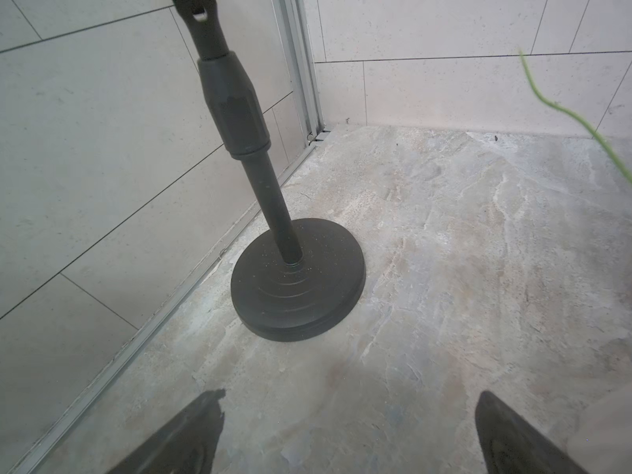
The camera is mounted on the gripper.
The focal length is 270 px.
### If the jaws kept going straight ahead, would they pass within 0.03 m of the black stand at [297, 282]? (Y/N)
N

### Along the approach vector, what's the offset from the TCP to the black stand at [297, 282]? Roughly is fine. Reply in plain English.
About 0.11 m, forward only.

